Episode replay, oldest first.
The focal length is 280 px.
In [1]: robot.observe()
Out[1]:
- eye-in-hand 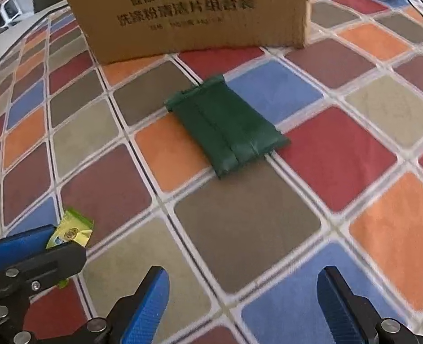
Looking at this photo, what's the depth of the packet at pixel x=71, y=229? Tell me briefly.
Depth: 14.0 cm.
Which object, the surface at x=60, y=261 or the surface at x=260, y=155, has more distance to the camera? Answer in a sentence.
The surface at x=260, y=155 is further.
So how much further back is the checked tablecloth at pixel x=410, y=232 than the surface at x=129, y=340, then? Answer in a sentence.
The checked tablecloth at pixel x=410, y=232 is 6.0 cm farther back.
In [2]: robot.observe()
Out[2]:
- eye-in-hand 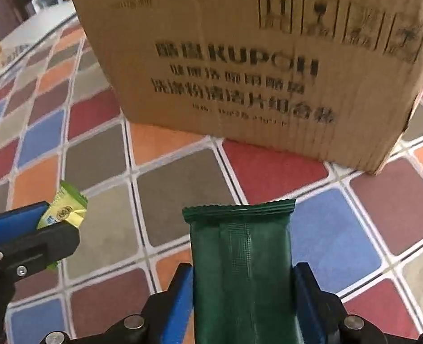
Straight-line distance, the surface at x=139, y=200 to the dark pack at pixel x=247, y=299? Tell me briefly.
Estimated: 13.3 cm.
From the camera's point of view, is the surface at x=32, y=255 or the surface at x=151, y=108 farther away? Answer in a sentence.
The surface at x=151, y=108 sits farther back.
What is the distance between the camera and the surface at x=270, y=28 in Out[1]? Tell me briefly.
22.5 cm.
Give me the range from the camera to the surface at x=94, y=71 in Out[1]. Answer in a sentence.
I'd say 29.6 cm.
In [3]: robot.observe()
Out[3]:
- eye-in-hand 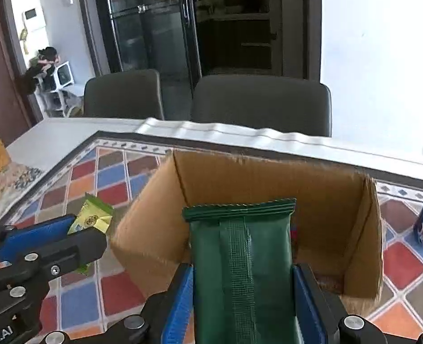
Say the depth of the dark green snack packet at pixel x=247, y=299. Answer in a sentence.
I'd say 10.2 cm.
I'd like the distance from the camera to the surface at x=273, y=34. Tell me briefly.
About 143.9 cm from the camera.
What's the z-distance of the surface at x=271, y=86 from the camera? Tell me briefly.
Estimated at 65.9 cm.
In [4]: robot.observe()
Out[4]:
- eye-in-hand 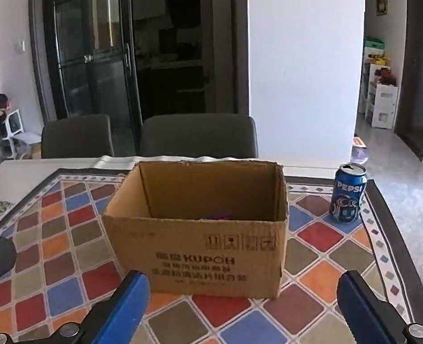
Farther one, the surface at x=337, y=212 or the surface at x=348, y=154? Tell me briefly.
Probably the surface at x=348, y=154.
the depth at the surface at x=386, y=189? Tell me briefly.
Estimated at 187.6 cm.
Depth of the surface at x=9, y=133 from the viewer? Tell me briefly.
Around 177.4 cm.
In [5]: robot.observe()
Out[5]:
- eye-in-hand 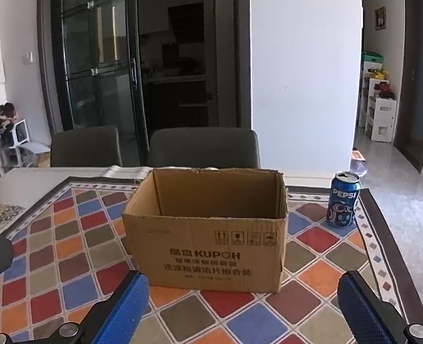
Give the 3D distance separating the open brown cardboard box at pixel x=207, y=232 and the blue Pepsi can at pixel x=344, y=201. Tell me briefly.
Around 31.1 cm, point to point.
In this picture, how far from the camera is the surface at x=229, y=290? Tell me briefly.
41.0 cm or so.
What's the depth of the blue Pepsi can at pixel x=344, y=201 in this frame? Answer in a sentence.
The depth is 50.7 cm.
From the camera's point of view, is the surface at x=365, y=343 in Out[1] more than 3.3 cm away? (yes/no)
yes
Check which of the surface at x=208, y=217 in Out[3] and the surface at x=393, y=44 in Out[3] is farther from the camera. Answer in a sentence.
That would be the surface at x=393, y=44 in Out[3].
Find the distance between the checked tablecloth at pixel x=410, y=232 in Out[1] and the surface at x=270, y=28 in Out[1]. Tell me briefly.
Roughly 20.3 cm.
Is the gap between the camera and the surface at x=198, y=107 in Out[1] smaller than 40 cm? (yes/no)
yes
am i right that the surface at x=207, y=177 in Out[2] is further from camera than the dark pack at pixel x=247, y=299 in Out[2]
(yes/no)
yes
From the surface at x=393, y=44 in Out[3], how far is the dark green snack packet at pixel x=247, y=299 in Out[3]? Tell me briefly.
Somewhere around 131.6 cm.
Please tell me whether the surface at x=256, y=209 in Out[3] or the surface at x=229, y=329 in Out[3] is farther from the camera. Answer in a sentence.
I'd go with the surface at x=256, y=209 in Out[3].
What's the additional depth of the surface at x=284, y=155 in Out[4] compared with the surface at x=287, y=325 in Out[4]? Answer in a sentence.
The gap is 123.4 cm.
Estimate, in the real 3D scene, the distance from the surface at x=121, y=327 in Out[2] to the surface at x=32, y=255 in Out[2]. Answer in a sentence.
That's roughly 5.9 cm.
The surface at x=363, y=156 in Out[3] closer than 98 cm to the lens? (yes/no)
yes
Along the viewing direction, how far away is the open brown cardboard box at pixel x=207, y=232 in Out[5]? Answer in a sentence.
It's about 35.9 cm away.
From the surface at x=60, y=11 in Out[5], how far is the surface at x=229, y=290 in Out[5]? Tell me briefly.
Somewhere around 218.6 cm.
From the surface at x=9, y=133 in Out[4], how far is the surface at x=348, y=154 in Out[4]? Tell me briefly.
Roughly 244.2 cm.
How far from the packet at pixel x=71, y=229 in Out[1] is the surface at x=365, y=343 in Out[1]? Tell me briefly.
Estimated: 14.8 cm.
